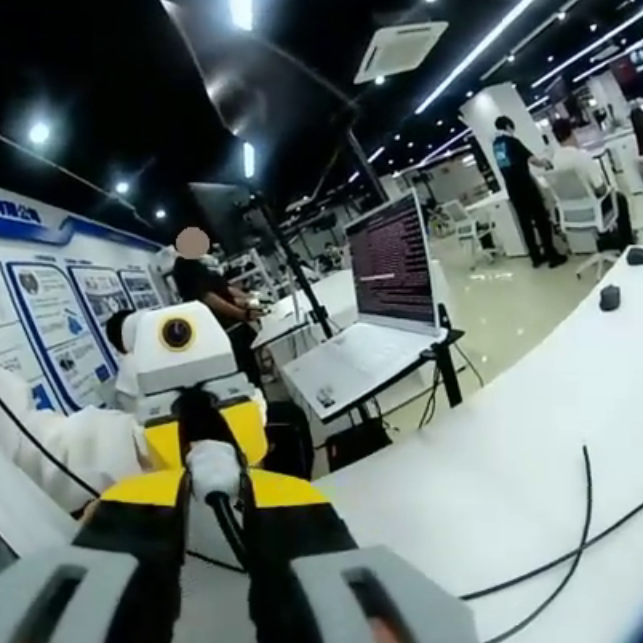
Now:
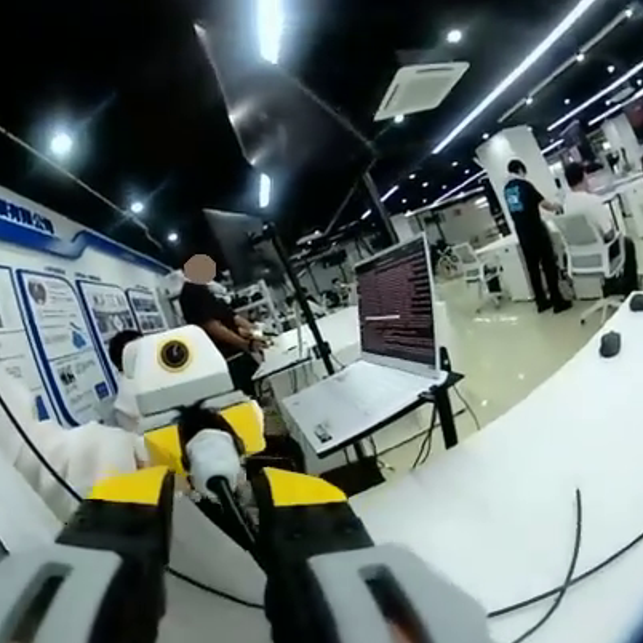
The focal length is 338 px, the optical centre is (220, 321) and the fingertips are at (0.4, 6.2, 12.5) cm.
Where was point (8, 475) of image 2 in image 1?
[7, 471]
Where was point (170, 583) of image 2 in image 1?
[187, 576]
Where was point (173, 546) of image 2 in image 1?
[190, 538]
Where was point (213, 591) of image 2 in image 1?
[228, 566]
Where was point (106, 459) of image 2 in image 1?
[106, 444]
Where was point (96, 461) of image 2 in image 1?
[96, 447]
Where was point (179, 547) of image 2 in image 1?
[194, 529]
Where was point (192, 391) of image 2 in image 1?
[195, 371]
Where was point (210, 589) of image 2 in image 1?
[226, 565]
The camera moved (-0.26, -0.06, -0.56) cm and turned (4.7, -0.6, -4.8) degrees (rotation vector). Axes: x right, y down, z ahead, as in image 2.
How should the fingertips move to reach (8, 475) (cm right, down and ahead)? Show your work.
Same point in image 1: (7, 471)
Lens distortion: too large to triangulate
Estimated depth ≈ 23.4 cm
Right of the camera ≈ -18.9 cm
Down from the camera ≈ 13.8 cm
Offset = (right, down, depth) - fingertips = (-18.9, 13.8, 23.4) - (0.4, 6.2, 12.5) = (-19.3, 7.6, 10.9) cm
Is that point where the fingertips would close? no
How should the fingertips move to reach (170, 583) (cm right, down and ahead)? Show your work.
Same point in image 1: (187, 576)
Lens distortion: too large to triangulate
Estimated depth ≈ 25.4 cm
Right of the camera ≈ -4.9 cm
Down from the camera ≈ 25.6 cm
Offset = (right, down, depth) - fingertips = (-4.9, 25.6, 25.4) - (0.4, 6.2, 12.5) = (-5.3, 19.4, 12.9) cm
Is that point where the fingertips would close? no
